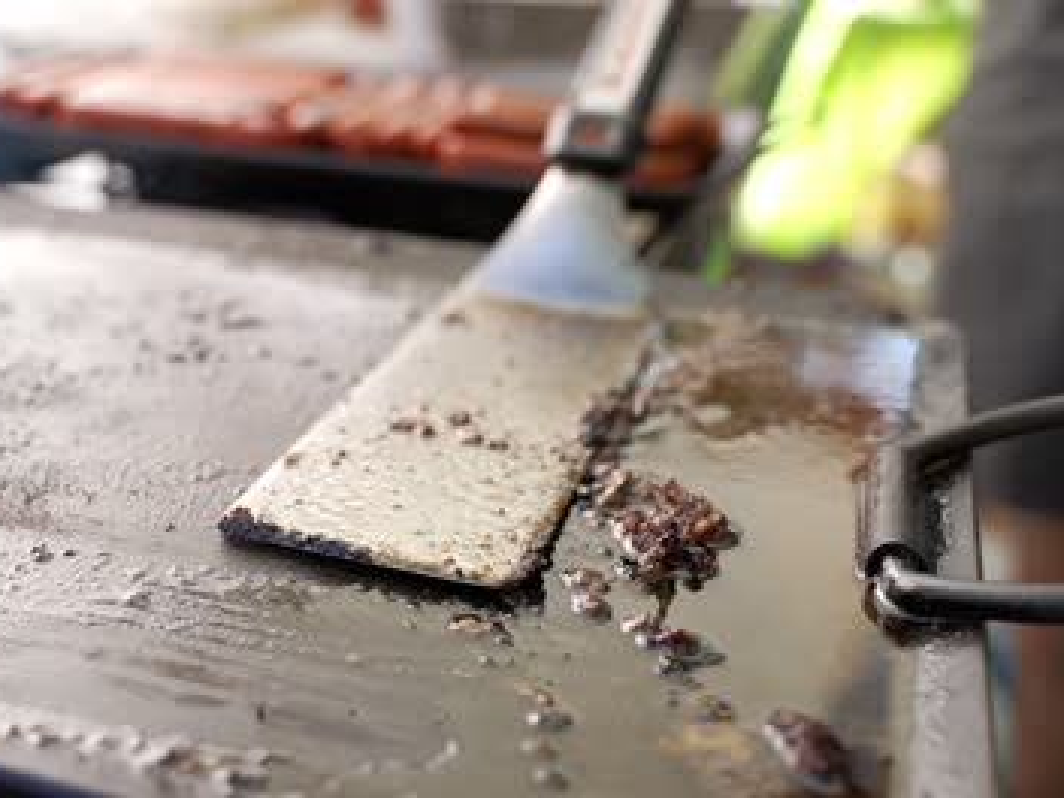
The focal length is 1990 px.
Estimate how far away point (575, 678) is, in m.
0.40
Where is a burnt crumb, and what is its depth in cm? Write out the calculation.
Location: (654, 530)
Edge pixels: (587, 473), (711, 578)
Apparent size = √((711 - 587)² + (578 - 473)²) = 162 px
True size ≈ 3.6 cm
Distance = focal length · true size / apparent size = 1990 · 3.6 / 162 = 44.2 cm
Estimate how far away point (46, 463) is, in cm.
46.7
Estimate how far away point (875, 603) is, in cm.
41.7
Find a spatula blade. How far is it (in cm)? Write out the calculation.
Location: (448, 445)
Edge pixels: (237, 539), (645, 321)
Apparent size = √((645 - 237)² + (539 - 321)²) = 463 px
True size ≈ 10.8 cm
Distance = focal length · true size / apparent size = 1990 · 10.8 / 463 = 46.4 cm
